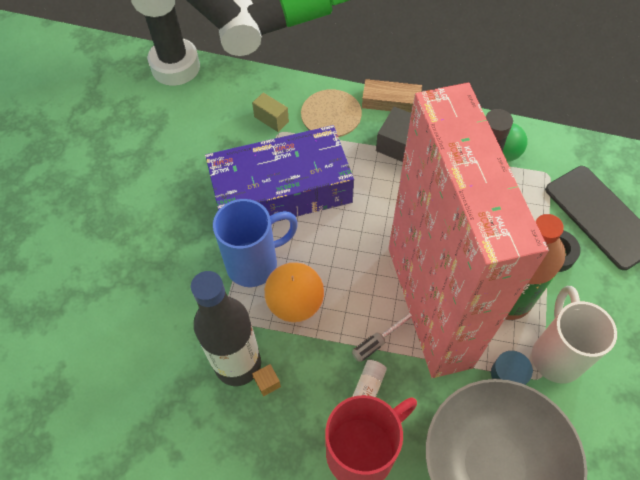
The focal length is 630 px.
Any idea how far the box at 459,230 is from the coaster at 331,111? 485 mm
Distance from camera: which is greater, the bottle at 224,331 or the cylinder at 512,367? The cylinder
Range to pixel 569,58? 2265 mm
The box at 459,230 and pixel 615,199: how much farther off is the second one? 339 mm
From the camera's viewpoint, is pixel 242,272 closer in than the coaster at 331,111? Yes
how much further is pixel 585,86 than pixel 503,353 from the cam 1429 mm
